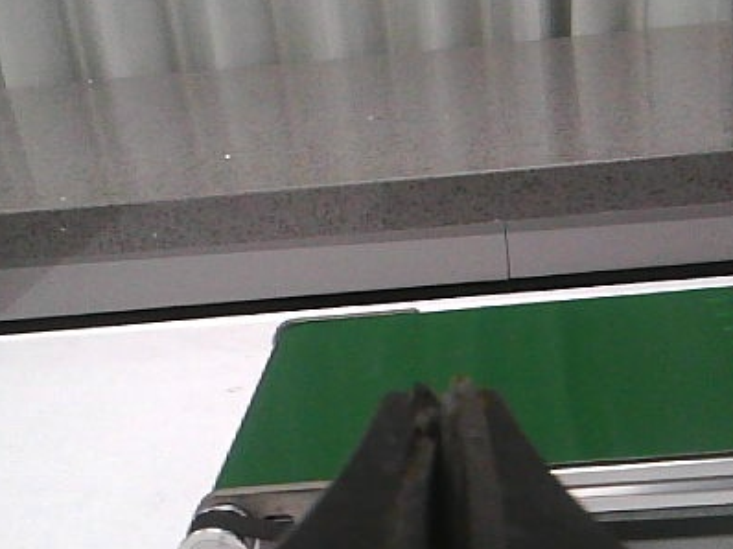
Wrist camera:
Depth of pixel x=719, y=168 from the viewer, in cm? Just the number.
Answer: 61.7
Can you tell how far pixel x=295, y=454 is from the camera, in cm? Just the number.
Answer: 37.9
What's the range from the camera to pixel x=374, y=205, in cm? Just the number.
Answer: 65.7
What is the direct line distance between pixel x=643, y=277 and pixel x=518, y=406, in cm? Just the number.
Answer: 31.8
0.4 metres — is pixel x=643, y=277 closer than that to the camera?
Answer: no
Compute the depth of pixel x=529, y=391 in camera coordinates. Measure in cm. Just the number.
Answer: 39.7
